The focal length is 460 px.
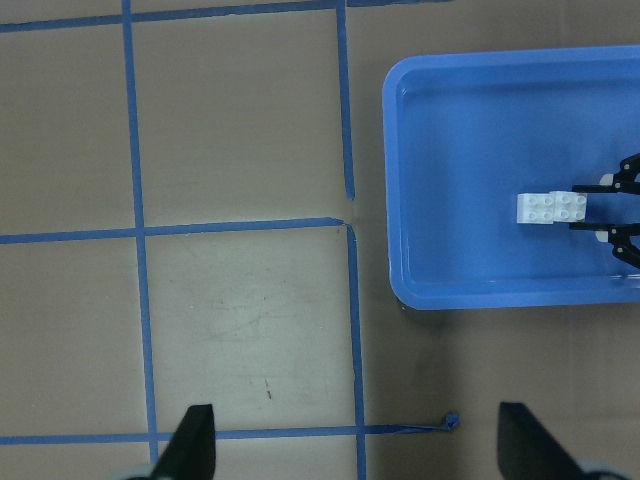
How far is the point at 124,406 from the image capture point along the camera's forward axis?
542 millimetres

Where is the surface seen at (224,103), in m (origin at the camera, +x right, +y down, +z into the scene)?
(-0.111, -0.157, 0.526)

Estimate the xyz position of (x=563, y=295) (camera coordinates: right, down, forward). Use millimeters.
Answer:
(253, 56, 487)

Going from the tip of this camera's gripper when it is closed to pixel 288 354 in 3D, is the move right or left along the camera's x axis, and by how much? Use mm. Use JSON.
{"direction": "left", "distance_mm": 52}

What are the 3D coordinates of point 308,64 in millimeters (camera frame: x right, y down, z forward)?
(-16, -199, 521)

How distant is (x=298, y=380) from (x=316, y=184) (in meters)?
0.23

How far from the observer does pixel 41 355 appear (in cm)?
54.4

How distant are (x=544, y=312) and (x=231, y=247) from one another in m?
0.36

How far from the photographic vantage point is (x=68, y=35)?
0.53 metres

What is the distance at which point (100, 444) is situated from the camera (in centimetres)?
54.5

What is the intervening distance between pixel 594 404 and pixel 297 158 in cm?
43.5

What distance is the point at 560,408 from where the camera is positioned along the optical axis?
0.52 metres

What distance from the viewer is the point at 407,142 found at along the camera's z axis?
1.695 ft

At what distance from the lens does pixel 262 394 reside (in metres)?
0.54

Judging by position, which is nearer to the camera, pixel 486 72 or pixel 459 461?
pixel 486 72

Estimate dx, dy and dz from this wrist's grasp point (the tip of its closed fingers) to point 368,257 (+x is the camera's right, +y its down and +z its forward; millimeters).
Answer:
(40, -40, 365)

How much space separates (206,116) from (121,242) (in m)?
0.17

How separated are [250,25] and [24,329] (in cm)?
44.0

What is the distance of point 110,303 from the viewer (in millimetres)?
539

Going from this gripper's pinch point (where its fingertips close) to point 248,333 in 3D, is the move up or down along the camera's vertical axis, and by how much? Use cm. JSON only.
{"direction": "down", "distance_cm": 4.8}

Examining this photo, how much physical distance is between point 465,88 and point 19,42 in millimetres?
512

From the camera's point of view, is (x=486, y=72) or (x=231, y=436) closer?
(x=486, y=72)

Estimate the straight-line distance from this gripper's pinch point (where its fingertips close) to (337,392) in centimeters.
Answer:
38.9

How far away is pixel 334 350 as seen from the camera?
53.0 cm
